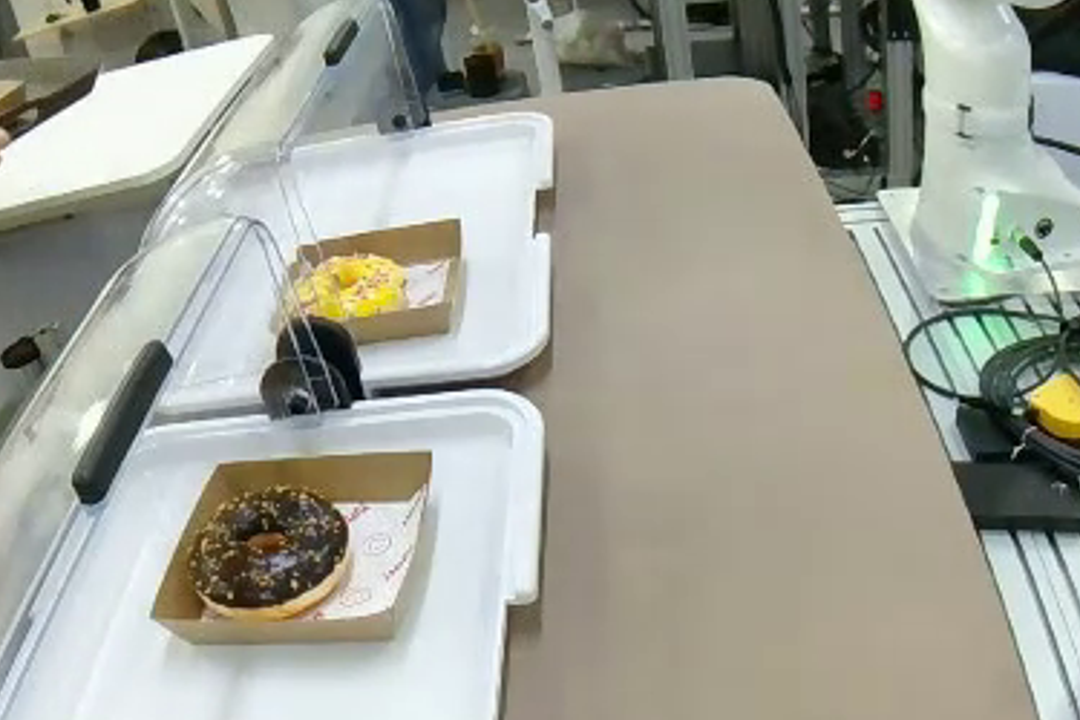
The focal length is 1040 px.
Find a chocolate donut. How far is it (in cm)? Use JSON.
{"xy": [269, 557], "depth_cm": 57.2}
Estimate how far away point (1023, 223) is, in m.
0.886
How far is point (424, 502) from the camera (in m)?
0.599
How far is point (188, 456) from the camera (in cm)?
69.1
